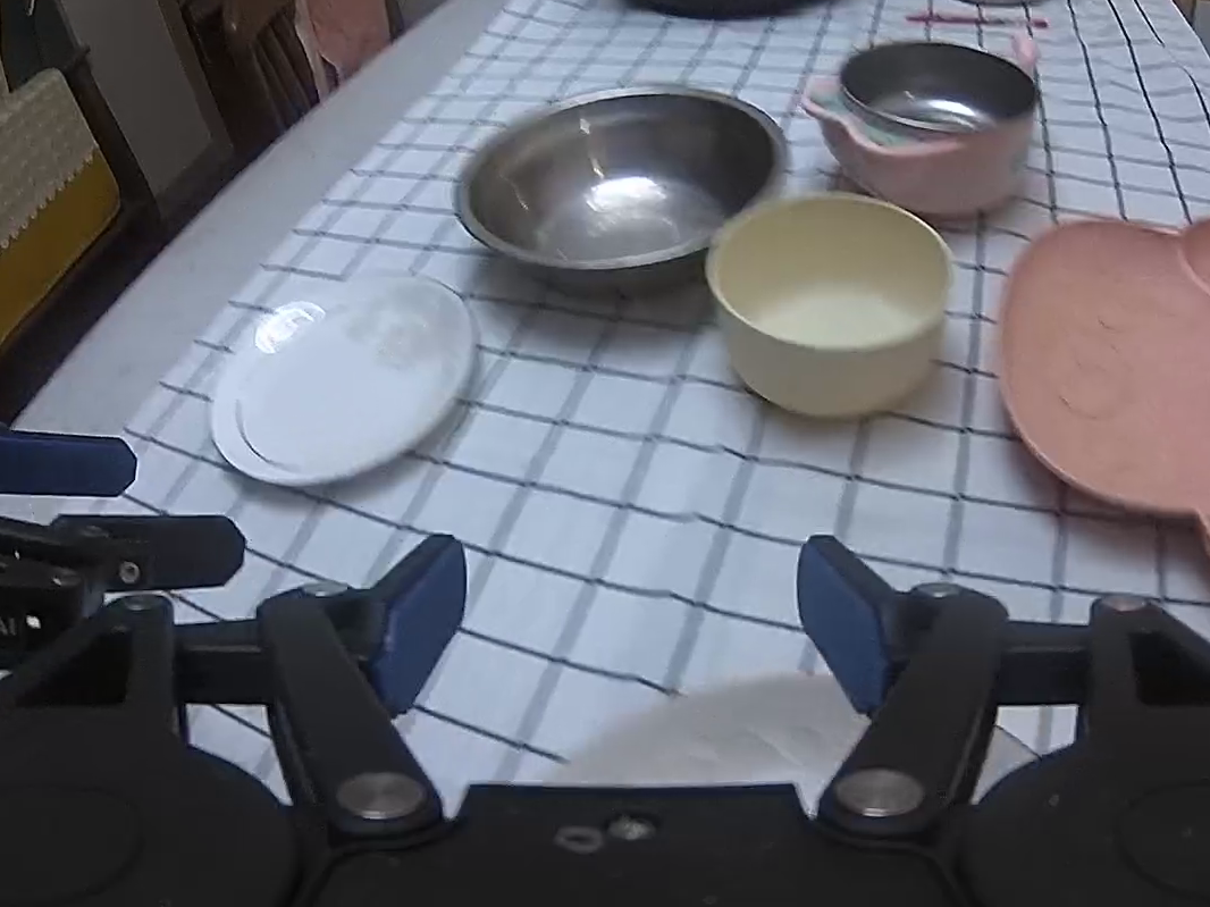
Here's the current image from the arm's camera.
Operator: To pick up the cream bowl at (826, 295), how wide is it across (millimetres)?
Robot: around 105mm
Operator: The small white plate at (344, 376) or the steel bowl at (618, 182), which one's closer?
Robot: the small white plate
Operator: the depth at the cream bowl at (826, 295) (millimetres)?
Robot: around 414mm
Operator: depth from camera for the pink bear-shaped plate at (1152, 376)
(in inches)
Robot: around 14.1in
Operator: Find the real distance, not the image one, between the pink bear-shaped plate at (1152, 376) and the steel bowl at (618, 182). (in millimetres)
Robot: around 333mm
